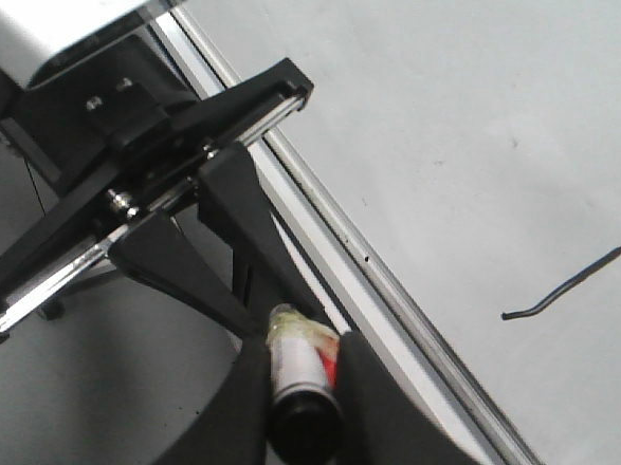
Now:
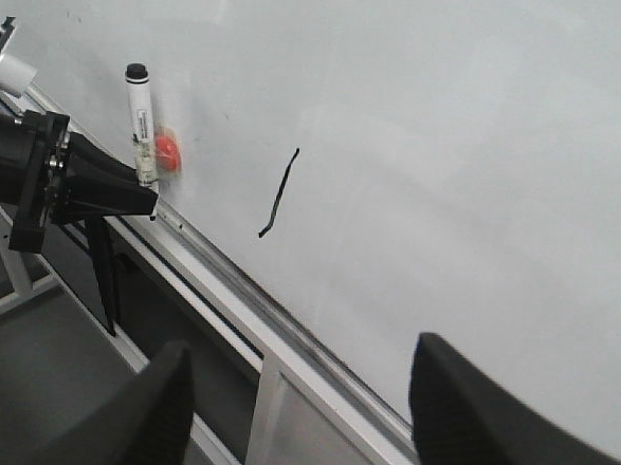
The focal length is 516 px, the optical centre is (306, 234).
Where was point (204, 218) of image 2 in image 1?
[410, 262]
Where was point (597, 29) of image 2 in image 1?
out of view
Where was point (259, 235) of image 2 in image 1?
[504, 316]
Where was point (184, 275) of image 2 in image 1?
[351, 314]
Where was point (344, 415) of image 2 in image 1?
out of view
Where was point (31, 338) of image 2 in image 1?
[146, 295]
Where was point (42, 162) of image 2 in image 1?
moved
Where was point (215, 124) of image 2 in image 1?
[487, 150]
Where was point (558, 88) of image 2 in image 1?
out of view
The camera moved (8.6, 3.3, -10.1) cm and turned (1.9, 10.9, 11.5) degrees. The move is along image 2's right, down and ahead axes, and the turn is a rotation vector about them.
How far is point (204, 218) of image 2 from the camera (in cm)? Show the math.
Same point in image 1: (410, 262)
Lens distortion: small
With the camera's turn undone = (410, 262) rotated by (-1.9, -10.9, -11.5) degrees = (316, 267)
Parallax in x = 316 − 204 = 112 px
Pixels from centre = 316 − 306 = 10 px
Depth = (focal length × move right − pixels from centre × move ahead) ÷ parallax = (516 × 8.6 − 10 × (-10.1)) ÷ 112 = (4437.6 − (-101)) ÷ 112 = 4538.6 ÷ 112 = 40.5 cm
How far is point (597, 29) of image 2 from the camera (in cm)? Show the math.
Same point in image 1: out of view, so can't triangulate
Estimated depth ≈ 16.8 cm
